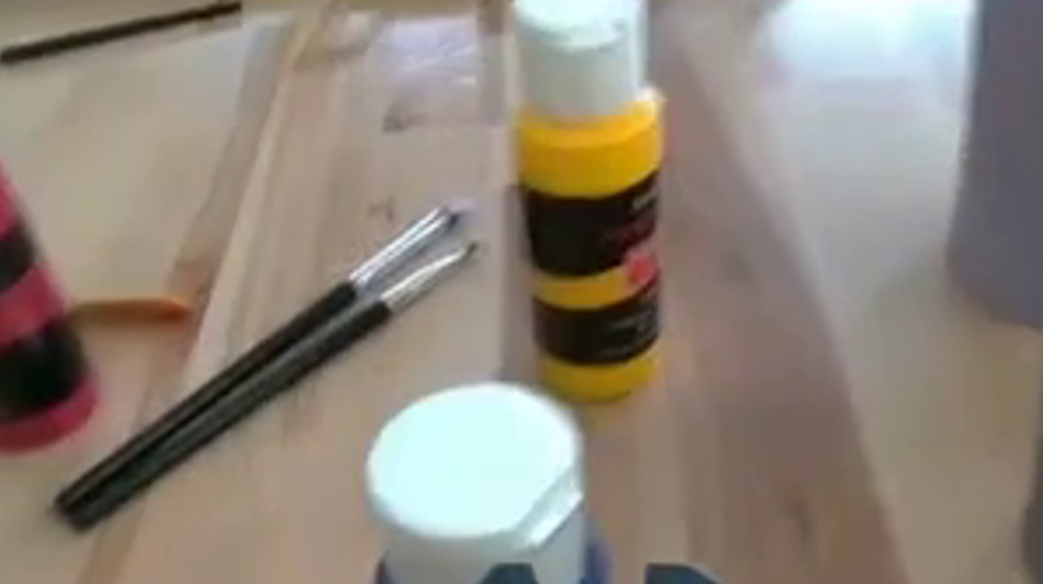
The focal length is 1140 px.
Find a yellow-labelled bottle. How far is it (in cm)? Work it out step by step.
Position in the image: (589, 117)
Opposite edges: (523, 187), (656, 187)
Apparent size = 656 - 523 = 133 px
Real size ~ 2.9 cm
Depth = focal length * real size / apparent size = 1140 * 2.9 / 133 = 24.9 cm
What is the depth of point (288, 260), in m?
0.345
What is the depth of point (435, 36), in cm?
44.8
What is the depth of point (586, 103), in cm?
23.6
